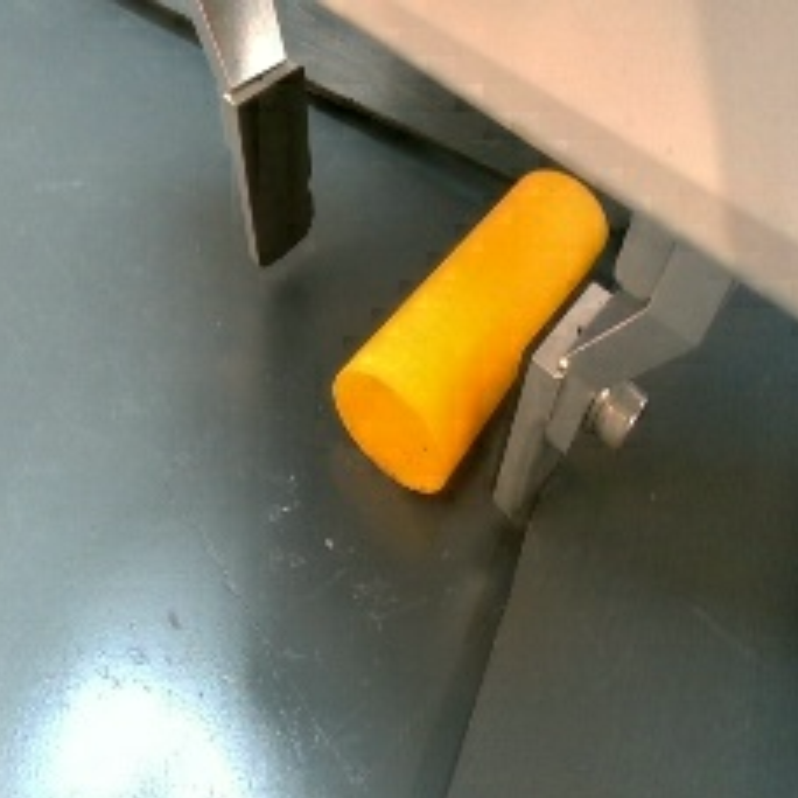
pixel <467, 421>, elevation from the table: 1.7 centimetres
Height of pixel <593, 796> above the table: 2.6 centimetres
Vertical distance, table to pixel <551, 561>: 1.6 centimetres
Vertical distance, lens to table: 11.5 centimetres
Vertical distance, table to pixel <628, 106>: 8.6 centimetres
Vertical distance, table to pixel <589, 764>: 2.5 centimetres
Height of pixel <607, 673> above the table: 2.4 centimetres
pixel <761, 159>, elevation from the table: 8.8 centimetres
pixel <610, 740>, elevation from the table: 2.6 centimetres
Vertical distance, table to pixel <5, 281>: 0.0 centimetres
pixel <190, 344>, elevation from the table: 0.0 centimetres
